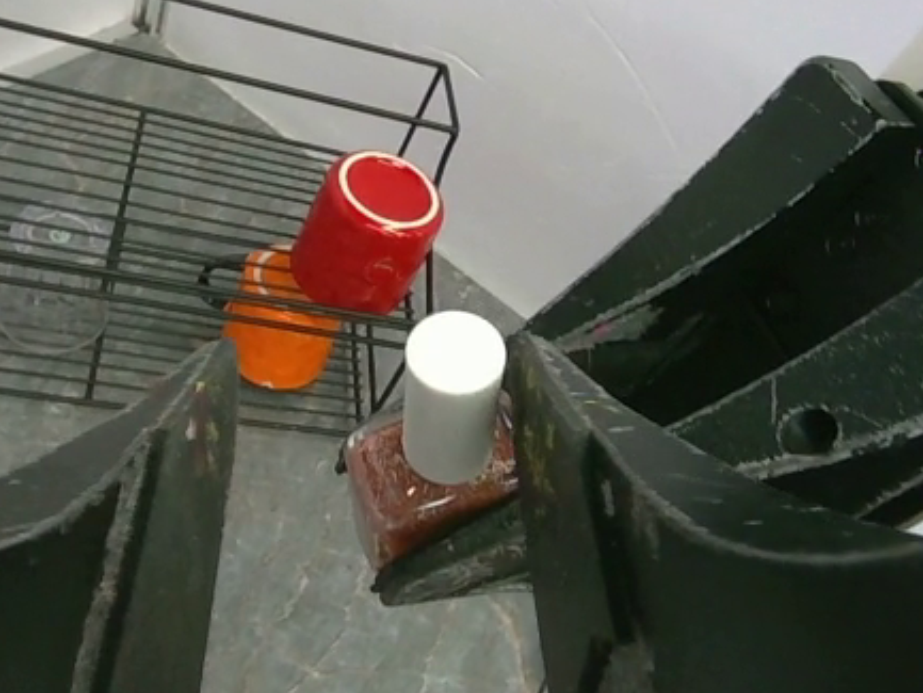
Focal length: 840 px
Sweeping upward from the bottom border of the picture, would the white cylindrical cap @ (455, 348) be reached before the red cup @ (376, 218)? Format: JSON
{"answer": "yes"}
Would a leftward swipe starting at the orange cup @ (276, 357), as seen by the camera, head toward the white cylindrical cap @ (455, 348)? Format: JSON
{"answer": "no"}
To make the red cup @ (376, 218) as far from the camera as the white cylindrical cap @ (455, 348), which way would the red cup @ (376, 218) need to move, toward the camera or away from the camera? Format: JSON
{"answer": "toward the camera"}
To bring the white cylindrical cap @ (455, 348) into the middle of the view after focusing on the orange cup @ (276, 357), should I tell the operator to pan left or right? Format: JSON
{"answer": "right"}
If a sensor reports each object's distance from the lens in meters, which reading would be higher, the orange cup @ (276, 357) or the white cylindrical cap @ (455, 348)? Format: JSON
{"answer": "the orange cup"}
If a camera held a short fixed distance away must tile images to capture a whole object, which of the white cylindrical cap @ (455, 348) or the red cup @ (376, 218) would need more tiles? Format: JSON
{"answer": "the red cup"}
